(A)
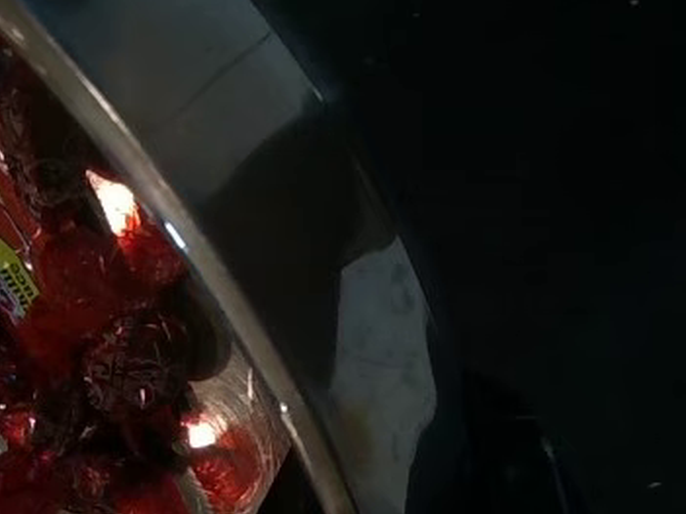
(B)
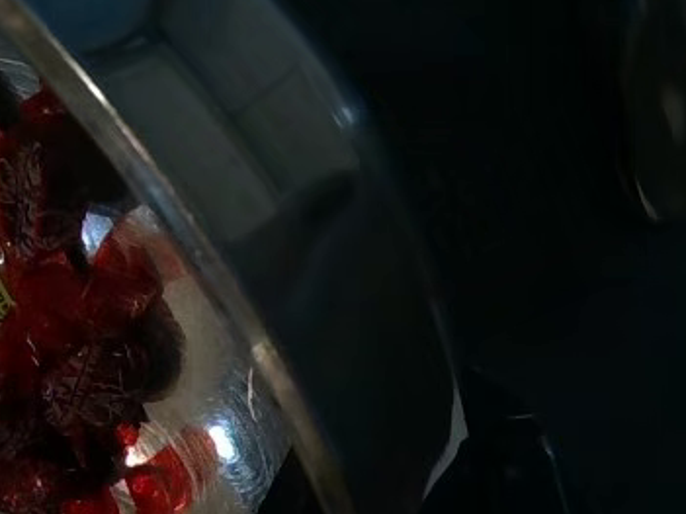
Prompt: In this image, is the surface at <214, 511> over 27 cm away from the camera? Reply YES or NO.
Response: NO.

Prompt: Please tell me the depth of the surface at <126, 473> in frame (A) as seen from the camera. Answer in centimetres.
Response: 15.9 cm.

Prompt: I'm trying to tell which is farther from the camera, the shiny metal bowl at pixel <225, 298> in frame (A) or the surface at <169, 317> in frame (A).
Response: The surface at <169, 317> in frame (A).

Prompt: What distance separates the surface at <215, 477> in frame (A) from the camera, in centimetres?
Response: 15.6 cm.

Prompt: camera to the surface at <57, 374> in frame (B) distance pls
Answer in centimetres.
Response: 15.2 cm.

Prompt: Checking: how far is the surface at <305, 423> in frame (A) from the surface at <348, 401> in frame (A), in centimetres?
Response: 0.5 cm.

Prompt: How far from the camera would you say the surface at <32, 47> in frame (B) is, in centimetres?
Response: 6.2 cm.

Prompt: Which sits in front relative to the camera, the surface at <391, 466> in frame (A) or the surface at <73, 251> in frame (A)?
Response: The surface at <391, 466> in frame (A).

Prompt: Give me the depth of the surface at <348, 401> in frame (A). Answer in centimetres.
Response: 6.5 cm.

